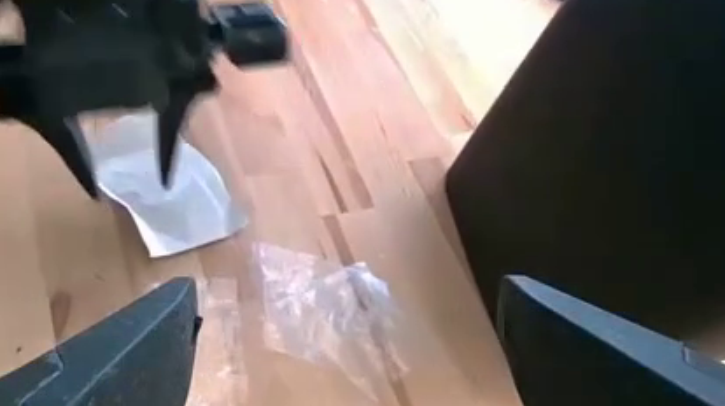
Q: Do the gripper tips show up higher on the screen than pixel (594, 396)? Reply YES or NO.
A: YES.
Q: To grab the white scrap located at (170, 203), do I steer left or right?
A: To line up with the white scrap located at (170, 203), the gripper must shift left.
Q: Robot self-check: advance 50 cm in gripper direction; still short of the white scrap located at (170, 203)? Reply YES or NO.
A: NO
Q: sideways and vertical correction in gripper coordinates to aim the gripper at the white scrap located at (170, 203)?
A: The sideways and vertical offset from the gripper's axis to the white scrap located at (170, 203) is 9.4 cm to the left and 7.0 cm down.
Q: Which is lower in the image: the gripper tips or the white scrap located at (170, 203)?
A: The gripper tips are lower in the image.
